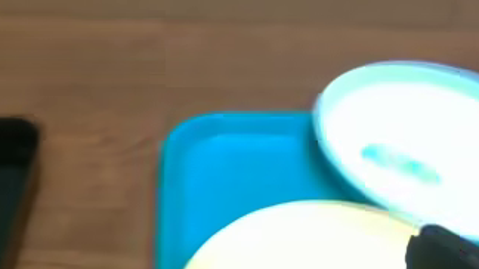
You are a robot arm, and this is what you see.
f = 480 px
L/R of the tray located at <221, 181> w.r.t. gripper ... right
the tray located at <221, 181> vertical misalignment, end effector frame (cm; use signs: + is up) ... -15.1
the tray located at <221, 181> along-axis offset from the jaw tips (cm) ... 21.2
